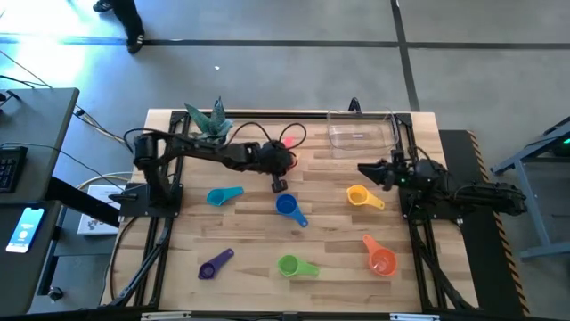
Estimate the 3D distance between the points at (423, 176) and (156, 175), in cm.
74.9
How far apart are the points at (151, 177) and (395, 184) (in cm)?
72.2
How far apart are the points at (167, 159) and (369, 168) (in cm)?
56.9
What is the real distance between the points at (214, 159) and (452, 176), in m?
0.705
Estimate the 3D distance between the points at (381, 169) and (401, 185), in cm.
8.4
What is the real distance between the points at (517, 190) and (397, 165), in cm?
38.9
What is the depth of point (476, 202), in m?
0.898
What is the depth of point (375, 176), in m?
0.861
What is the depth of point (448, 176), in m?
0.850
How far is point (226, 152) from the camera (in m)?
0.797
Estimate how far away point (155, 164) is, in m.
0.702
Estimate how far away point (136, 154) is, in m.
0.689
